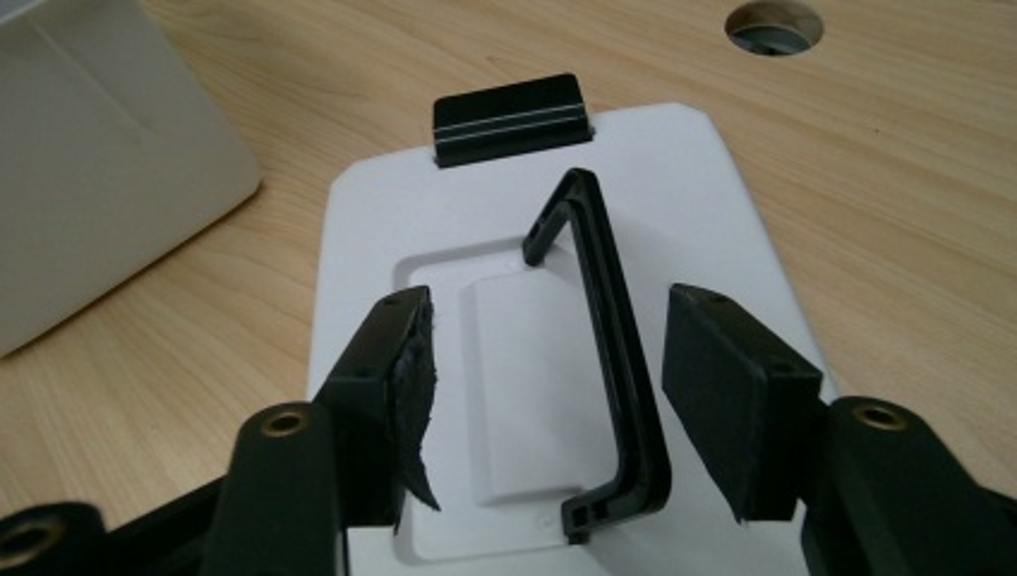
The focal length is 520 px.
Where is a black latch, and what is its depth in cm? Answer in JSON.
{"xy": [512, 116], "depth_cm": 22.1}
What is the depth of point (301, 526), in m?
0.05
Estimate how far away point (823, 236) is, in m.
0.22
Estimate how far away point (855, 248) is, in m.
0.21
